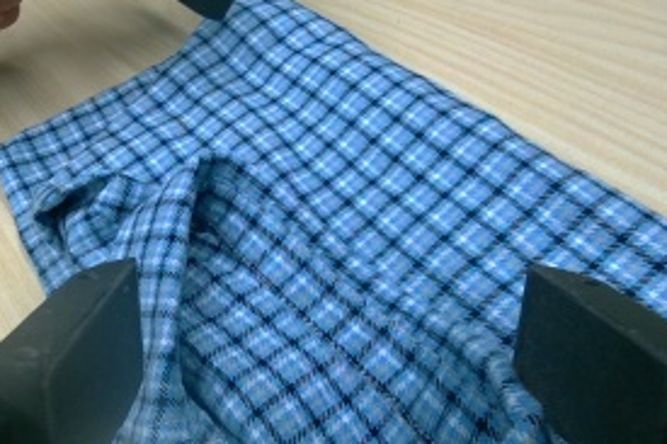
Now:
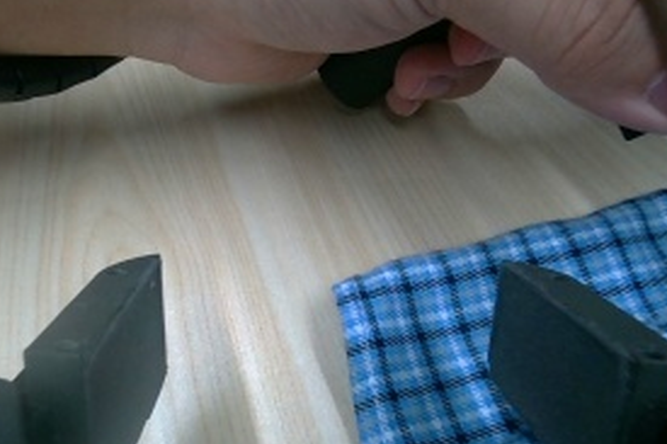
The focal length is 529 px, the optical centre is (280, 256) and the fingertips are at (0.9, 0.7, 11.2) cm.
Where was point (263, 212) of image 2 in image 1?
out of view
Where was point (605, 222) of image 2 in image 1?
[138, 84]
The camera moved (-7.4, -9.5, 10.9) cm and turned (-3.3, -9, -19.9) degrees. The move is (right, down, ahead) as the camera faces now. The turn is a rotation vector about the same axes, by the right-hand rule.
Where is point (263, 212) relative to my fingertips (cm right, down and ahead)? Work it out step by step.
Match in image 1: out of view, so can't triangulate
Depth by eye: about 14.5 cm
Right of the camera = (x - centre x) * depth / focal length = (263 - 280) * 14.5 / 529 = -0.5 cm
Down from the camera = (y - centre y) * depth / focal length = (212 - 256) * 14.5 / 529 = -1.2 cm
From the fingertips = (right, down, depth) - fingertips = (-0.5, -1.2, 14.5) - (0.9, 0.7, 11.2) = (-1.4, -1.9, 3.3) cm
Between the fingers? no
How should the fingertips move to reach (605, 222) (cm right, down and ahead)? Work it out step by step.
Match in image 1: (138, 84)
Lens distortion: small
Corrected for the turn = (138, 84) rotated by (3.3, 9, 19.9) degrees = (292, 30)
Shift in x = 292 - 605 = -313 px
Pixels from centre = 292 - 280 = 12 px
Depth = (focal length * move right - pixels from centre * move ahead) / shift = (529 * (-7.4) - 12 * 10.9) / (-313) = (-3914.6 - 130.8) / (-313) = -4045.4 / (-313) = 12.9 cm
Right of the camera = (x - centre x) * depth / focal length = (605 - 280) * 12.9 / 529 = 7.9 cm
Down from the camera = (y - centre y) * depth / focal length = (222 - 256) * 12.9 / 529 = -0.8 cm
From the fingertips = (right, down, depth) - fingertips = (7.9, -0.8, 12.9) - (0.9, 0.7, 11.2) = (7.0, -1.5, 1.7) cm
Between the fingers? no
